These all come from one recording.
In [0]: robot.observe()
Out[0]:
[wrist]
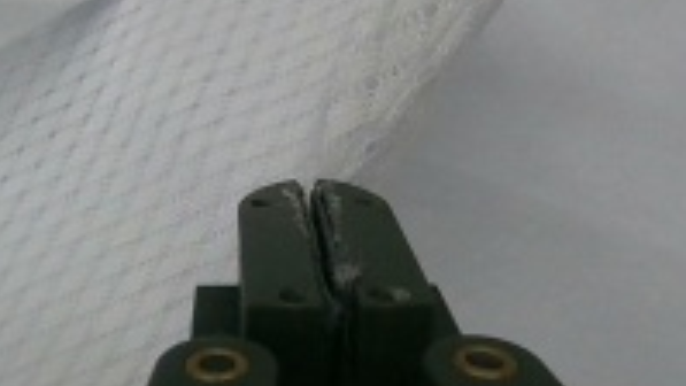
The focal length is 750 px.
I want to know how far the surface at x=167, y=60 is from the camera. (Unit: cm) The camera is 15.9 centimeters from the surface at x=167, y=60.
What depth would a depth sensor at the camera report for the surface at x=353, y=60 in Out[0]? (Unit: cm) The camera is 14.2 centimeters from the surface at x=353, y=60 in Out[0].
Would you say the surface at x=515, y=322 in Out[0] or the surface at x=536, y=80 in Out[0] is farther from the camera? The surface at x=536, y=80 in Out[0] is further away.
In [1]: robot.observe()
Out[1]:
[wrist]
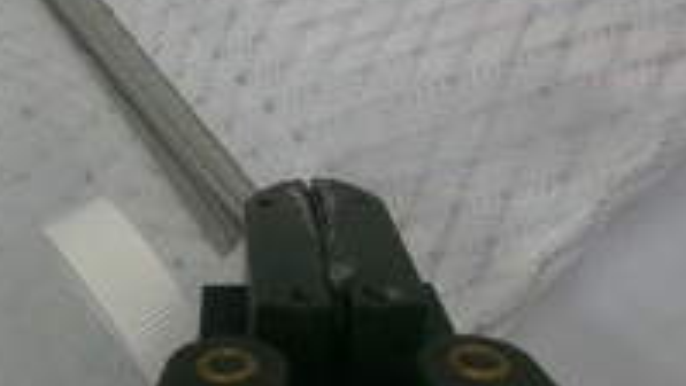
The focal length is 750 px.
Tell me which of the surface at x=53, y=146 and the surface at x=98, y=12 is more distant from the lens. The surface at x=98, y=12 is further away.
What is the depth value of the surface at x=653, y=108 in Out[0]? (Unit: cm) That's 14.7 centimeters.
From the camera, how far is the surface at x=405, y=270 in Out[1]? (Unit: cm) I'd say 7.6 centimeters.
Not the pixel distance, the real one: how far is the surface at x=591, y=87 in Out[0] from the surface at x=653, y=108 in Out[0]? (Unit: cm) The distance is about 1.2 centimeters.
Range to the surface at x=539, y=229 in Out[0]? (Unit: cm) The surface at x=539, y=229 in Out[0] sits about 13.9 centimeters away.
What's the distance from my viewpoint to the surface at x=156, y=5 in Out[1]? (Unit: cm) The surface at x=156, y=5 in Out[1] sits about 12.4 centimeters away.
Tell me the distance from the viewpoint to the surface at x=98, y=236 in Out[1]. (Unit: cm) 8.9 centimeters.
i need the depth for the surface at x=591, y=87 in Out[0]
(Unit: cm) Approximately 15.0 centimeters.
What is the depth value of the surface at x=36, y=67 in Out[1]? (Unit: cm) Close to 11.5 centimeters.
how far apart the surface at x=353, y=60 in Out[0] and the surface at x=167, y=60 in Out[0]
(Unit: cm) Estimated: 4.3 centimeters.
